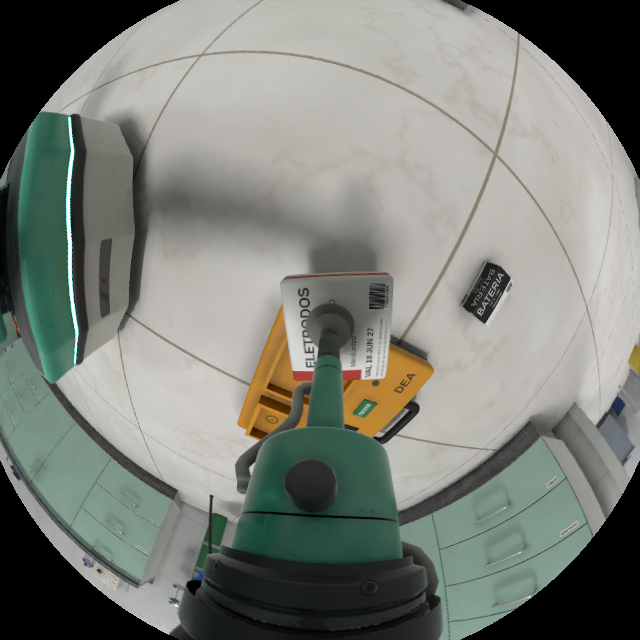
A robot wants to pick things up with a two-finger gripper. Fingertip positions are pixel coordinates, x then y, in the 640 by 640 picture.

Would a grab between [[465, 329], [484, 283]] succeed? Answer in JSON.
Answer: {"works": false, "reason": "finger_hits_object"}

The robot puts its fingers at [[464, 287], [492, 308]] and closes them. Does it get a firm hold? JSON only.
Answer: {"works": true}

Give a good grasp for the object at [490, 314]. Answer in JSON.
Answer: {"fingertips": [[458, 298], [480, 325]]}

